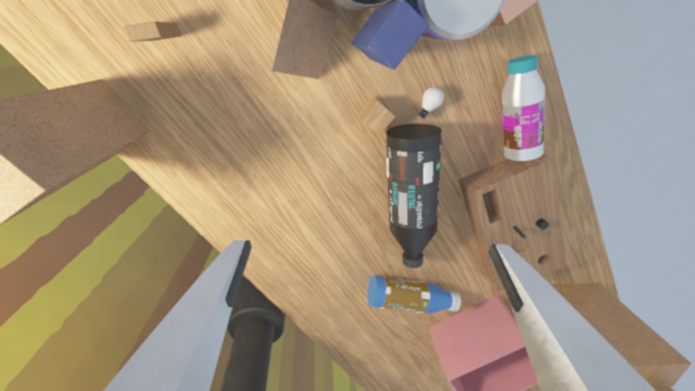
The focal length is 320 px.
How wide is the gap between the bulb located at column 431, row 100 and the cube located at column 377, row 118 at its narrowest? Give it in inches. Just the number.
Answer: 1.2
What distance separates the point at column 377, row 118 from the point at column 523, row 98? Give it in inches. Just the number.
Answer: 6.6
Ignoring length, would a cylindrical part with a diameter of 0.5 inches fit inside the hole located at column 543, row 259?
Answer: Yes
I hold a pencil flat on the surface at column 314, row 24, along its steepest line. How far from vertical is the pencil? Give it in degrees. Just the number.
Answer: 34
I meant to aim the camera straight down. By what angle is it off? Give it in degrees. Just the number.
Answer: 27
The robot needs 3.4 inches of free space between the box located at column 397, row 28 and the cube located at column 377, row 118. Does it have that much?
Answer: No
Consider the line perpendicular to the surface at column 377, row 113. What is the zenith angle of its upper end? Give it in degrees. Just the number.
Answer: 1
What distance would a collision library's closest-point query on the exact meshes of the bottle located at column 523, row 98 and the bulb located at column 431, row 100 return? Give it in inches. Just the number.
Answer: 2.8
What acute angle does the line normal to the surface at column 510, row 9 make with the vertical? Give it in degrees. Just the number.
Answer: 0
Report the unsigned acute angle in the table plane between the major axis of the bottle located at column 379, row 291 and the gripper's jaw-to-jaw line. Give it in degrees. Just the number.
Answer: 13
